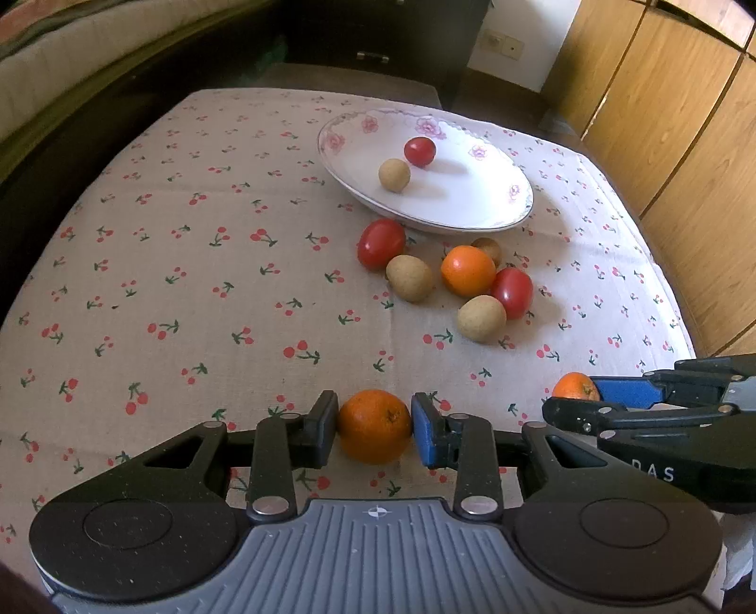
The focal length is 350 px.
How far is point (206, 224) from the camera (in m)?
0.219
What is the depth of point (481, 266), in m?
0.213
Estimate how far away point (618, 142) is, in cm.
77.5
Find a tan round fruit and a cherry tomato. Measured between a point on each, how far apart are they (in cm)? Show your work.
Tan round fruit: at (394, 174), depth ≈ 25.7 cm
Cherry tomato: at (420, 151), depth ≈ 28.6 cm
Gap across the image ≈ 4.4 cm
Depth gap = 28.6 - 25.7 = 2.9 cm
Straight-line distance = √(gap across the image² + depth gap²) = √(4.4² + 2.9²) = 5.3 cm
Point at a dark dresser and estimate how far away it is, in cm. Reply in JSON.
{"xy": [378, 37], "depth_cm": 76.7}
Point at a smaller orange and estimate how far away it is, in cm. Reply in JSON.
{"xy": [572, 385], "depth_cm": 18.4}
